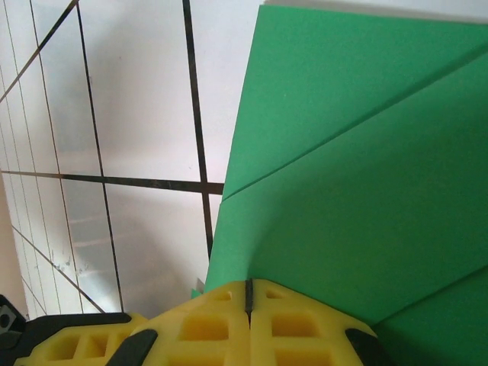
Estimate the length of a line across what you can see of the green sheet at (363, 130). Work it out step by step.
Physical span ≈ 6.3 cm
Opposite edges: (347, 313), (374, 17)
Span in pixels = √((374 − 347)² + (313 − 17)²) = 297 px
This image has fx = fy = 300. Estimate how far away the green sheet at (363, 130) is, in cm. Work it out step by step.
Depth = focal length × physical span ÷ span in pixels = 300 × 6.3 ÷ 297 = 6.4 cm
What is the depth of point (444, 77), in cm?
5.0
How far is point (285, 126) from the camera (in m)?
0.07
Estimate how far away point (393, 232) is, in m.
0.06
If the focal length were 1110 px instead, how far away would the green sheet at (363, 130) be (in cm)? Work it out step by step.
Depth = focal length × physical span ÷ span in pixels = 1110 × 6.3 ÷ 297 = 23.5 cm
